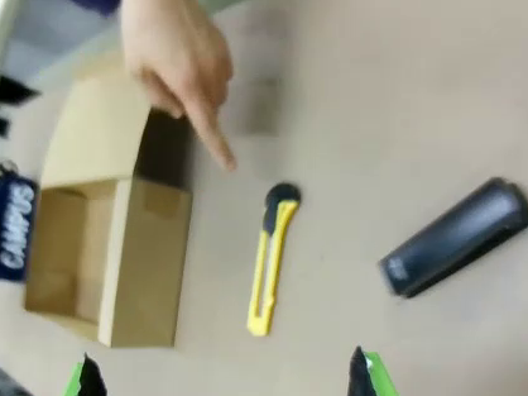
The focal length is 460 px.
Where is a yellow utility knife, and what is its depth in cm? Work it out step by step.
Location: (284, 195)
Opposite edges: (251, 333), (286, 184)
Span in pixels = √((286 − 251)² + (333 − 184)²) = 153 px
Physical span ≈ 14.5 cm
Depth = focal length × physical span / span in pixels = 460 × 14.5 / 153 = 43.6 cm
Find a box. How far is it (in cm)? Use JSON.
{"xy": [101, 157], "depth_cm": 51.8}
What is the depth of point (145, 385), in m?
0.539
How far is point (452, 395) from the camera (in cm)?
29.8
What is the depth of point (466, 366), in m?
0.295
